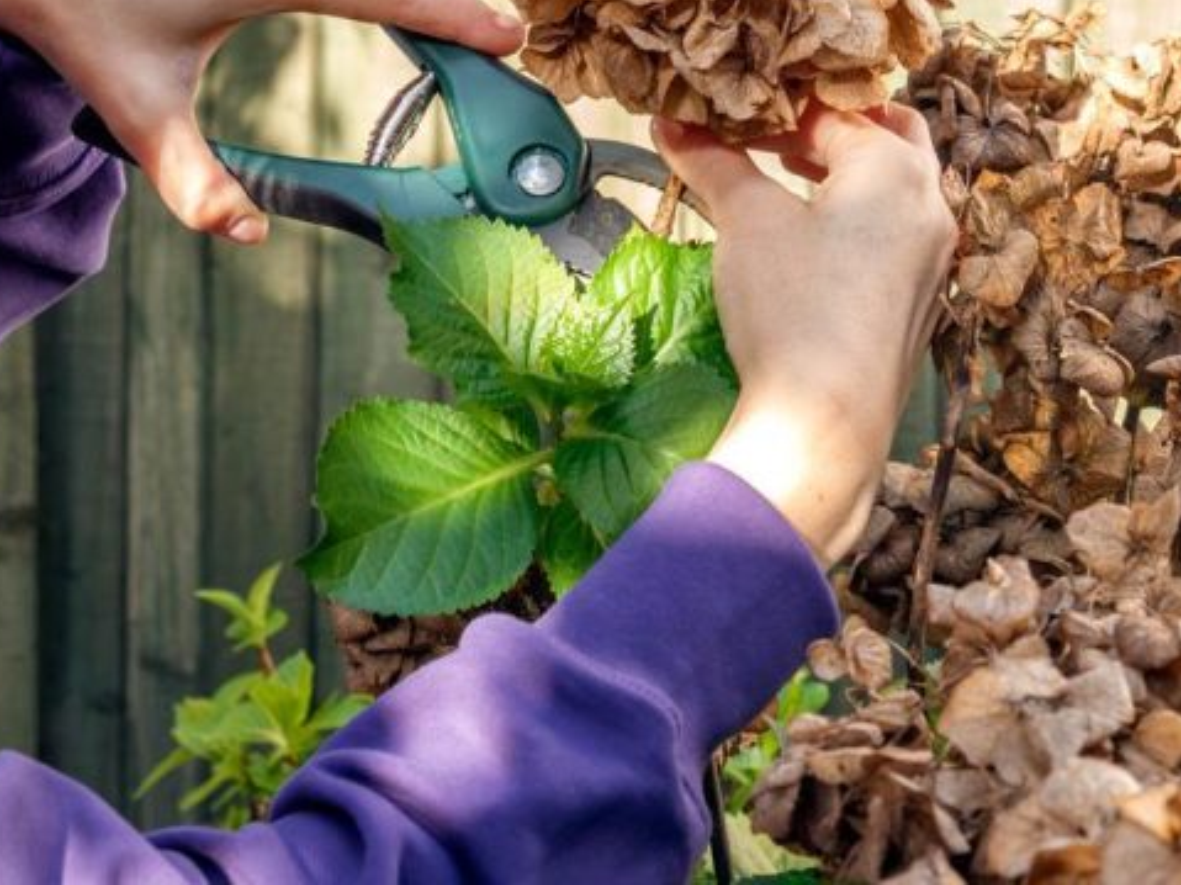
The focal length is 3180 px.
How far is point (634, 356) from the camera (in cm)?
92.8
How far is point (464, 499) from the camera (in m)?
0.912
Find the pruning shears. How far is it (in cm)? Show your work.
Position in the image: (482, 181)
Endpoints: (77, 131), (694, 200)
Span in pixels = sqrt((694 - 77)^2 + (200 - 131)^2) = 621 px
Physical span ≈ 19.0 cm
Depth = focal length * physical span / span in pixels = 3180 * 19.0 / 621 = 97.3 cm
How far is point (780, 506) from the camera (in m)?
0.897
